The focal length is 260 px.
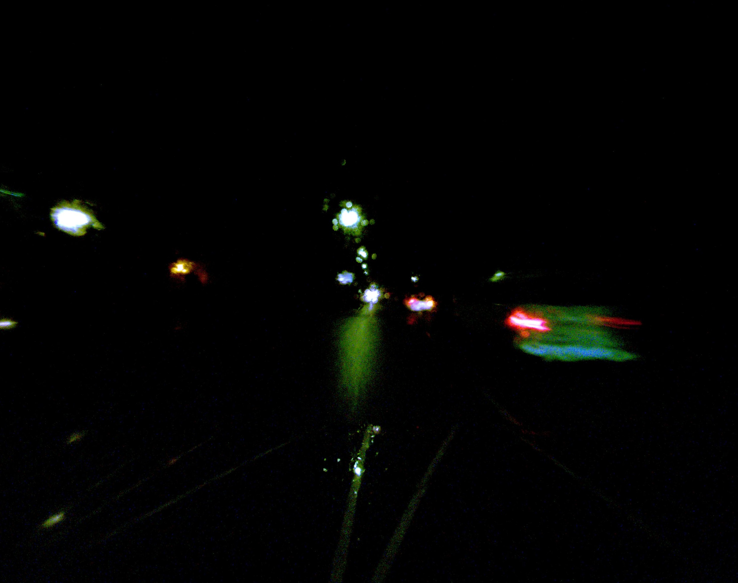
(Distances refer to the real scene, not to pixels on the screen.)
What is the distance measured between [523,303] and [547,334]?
1.11 meters

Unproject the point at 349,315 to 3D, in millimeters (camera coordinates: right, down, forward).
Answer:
(-1445, 1469, 17901)

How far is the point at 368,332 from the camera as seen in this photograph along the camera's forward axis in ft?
34.9

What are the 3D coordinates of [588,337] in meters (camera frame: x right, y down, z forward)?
(3.44, 0.68, 4.09)

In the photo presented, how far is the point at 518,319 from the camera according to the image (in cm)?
509

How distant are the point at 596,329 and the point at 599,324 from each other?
0.40 ft

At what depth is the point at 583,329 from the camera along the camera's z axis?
4.08 m

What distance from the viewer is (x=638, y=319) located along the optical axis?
13.4 ft

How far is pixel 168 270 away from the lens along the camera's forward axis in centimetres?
3033

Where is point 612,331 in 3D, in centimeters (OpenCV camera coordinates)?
(380, 59, 407)

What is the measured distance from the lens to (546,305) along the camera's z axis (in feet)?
14.2

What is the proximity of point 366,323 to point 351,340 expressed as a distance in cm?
447

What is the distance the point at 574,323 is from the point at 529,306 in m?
1.34

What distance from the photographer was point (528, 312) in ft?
15.7

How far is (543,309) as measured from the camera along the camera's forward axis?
14.4 ft

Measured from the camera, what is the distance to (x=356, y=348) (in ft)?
25.6

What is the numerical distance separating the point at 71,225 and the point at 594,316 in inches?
317

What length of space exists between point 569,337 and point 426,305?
15141 millimetres
